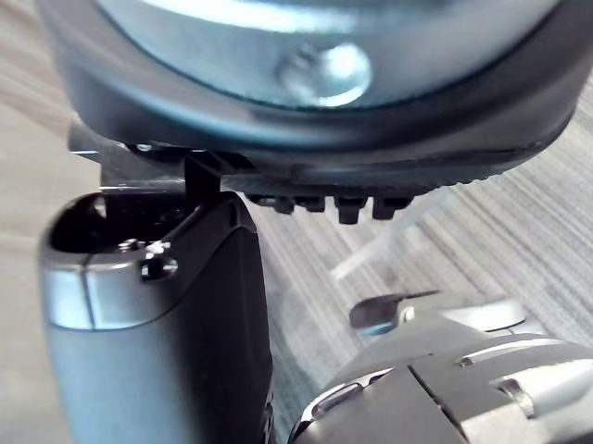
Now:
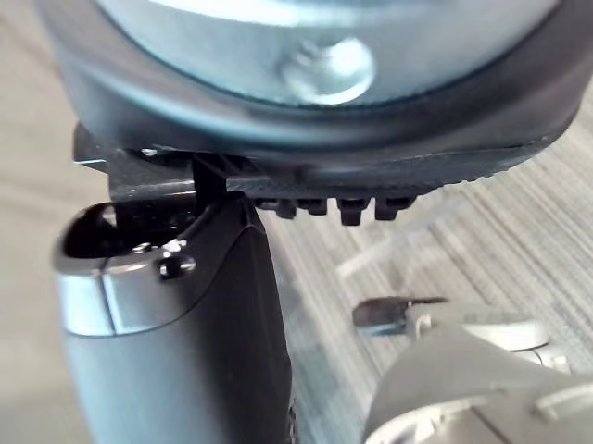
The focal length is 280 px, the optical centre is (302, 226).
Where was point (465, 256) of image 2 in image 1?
[455, 248]
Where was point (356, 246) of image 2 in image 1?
[348, 248]
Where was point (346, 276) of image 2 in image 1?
[340, 278]
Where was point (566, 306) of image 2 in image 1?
[559, 289]
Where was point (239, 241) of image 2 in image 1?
on the gripper
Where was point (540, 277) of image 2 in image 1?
[531, 262]
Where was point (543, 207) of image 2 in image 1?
[527, 193]
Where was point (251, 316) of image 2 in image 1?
on the gripper
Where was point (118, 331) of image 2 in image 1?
moved
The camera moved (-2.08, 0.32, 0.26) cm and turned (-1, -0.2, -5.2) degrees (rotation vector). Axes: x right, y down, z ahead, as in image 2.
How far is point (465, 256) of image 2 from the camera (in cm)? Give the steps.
In image 1: (455, 248)
Lens distortion: small
Corrected for the turn = (455, 248) rotated by (1, 0.2, 5.2) degrees = (454, 257)
Shift in x = 454 - 465 = -11 px
Pixels from centre = 454 - 302 = 152 px
Depth = (focal length * move right - pixels from centre * move ahead) / shift = (280 * (-2.08) - 152 * 0.26) / (-11) = (-582.4 - 39.52) / (-11) = -621.92 / (-11) = 56.5 cm
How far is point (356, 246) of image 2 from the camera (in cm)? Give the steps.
In image 1: (348, 248)
Lens distortion: small
Corrected for the turn = (348, 248) rotated by (1, 0.2, 5.2) degrees = (347, 247)
Shift in x = 347 - 356 = -9 px, too small to triangulate
Depth ~ 64.7 cm
